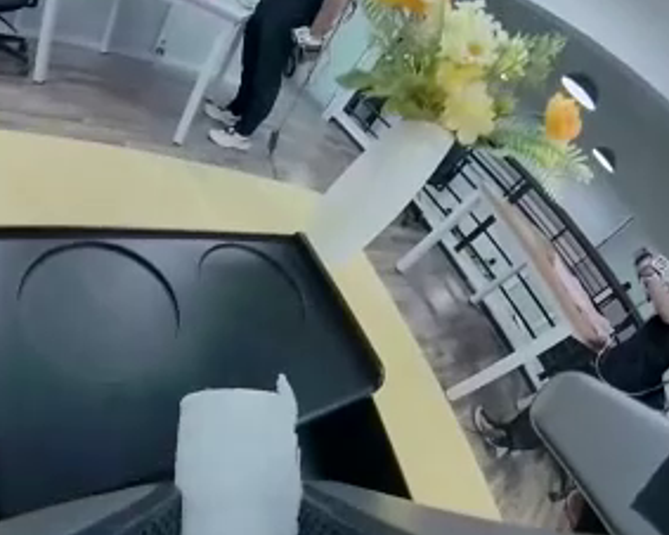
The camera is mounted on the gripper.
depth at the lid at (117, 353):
12.6 cm.
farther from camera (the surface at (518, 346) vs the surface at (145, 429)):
The surface at (518, 346).
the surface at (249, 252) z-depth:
22.6 cm.
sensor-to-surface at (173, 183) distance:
32.4 cm.
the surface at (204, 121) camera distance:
212.6 cm.
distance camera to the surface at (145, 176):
30.4 cm.
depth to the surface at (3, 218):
18.0 cm.
